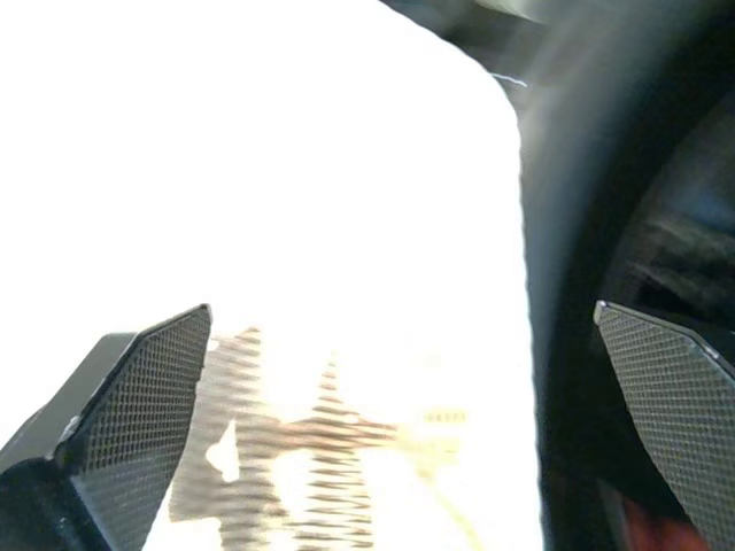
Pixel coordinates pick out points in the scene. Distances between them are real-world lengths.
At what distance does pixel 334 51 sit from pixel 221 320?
125mm

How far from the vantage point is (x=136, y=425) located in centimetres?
7.6

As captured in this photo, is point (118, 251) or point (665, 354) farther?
point (118, 251)

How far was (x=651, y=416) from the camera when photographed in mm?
90

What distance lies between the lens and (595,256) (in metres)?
0.198

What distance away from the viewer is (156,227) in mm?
179

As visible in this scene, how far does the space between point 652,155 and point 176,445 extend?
0.187m

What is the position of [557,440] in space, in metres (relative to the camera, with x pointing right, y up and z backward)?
(0.088, -0.076, -0.205)

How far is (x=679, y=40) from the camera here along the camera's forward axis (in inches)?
5.53

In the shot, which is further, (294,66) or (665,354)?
(294,66)

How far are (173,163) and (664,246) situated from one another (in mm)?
215

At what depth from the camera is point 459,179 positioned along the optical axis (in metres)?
0.210

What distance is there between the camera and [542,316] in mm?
203

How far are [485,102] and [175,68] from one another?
139mm

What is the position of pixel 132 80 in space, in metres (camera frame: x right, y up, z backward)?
(-0.098, 0.081, -0.188)

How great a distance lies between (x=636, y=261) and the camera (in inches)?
7.91

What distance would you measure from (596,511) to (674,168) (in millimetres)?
150

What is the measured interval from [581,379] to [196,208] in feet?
0.618

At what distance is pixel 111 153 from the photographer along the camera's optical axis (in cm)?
18.0

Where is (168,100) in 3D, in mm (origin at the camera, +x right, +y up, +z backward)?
(-84, 74, -191)

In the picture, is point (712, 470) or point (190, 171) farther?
point (190, 171)
